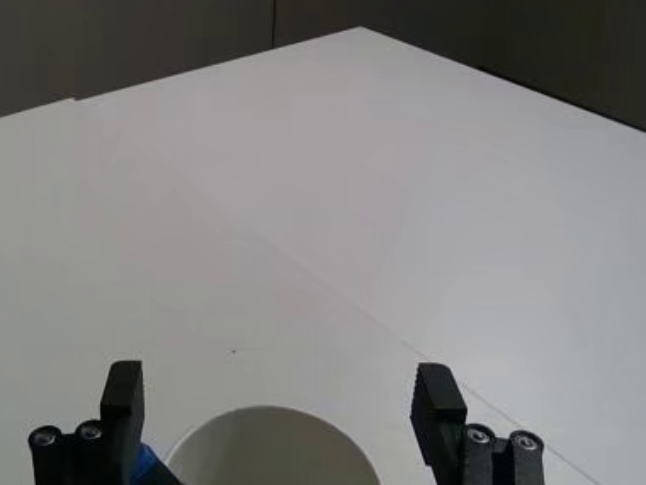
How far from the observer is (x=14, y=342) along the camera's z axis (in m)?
0.499

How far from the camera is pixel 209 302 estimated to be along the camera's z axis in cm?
56.6

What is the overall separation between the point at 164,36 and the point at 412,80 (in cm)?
82.5

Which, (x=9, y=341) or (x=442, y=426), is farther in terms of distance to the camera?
(x=9, y=341)

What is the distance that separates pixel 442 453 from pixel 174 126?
2.362 ft

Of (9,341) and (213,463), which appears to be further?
(9,341)

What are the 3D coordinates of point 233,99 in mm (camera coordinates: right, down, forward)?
(-124, -198, 911)

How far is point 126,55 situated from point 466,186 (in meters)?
1.064

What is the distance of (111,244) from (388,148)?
14.87 inches

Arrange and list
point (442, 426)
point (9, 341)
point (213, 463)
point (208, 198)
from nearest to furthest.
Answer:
point (442, 426), point (213, 463), point (9, 341), point (208, 198)

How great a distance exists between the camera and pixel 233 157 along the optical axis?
0.774 meters

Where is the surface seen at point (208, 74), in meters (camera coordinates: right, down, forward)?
(-0.171, -0.251, 0.973)

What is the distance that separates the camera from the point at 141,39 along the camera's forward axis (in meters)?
1.558

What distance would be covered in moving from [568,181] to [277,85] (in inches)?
16.13

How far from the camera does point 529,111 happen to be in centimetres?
96.9

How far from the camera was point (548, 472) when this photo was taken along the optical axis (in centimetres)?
47.7

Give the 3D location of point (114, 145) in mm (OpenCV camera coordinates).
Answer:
(-245, -114, 761)

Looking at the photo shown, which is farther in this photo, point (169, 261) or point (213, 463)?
point (169, 261)

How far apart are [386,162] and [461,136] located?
0.442 feet

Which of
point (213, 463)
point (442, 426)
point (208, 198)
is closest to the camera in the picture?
point (442, 426)

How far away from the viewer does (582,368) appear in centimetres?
56.2

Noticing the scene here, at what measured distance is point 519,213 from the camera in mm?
744

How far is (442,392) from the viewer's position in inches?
6.85
